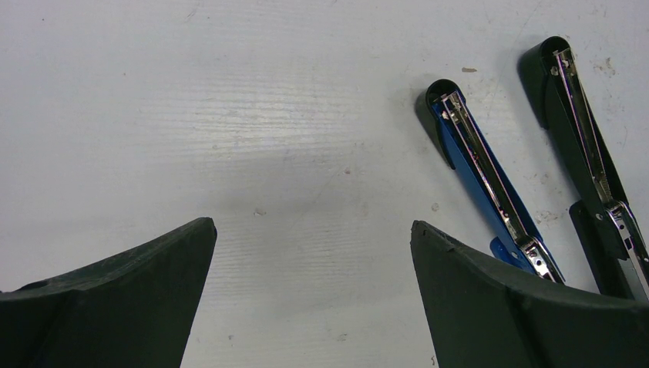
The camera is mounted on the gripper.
the surface at x=398, y=300 distance to camera ... 0.267 m.
the surface at x=613, y=44 z distance from camera ... 0.277 m.
measured distance the surface at x=587, y=20 to the surface at x=245, y=249 ... 0.329 m.
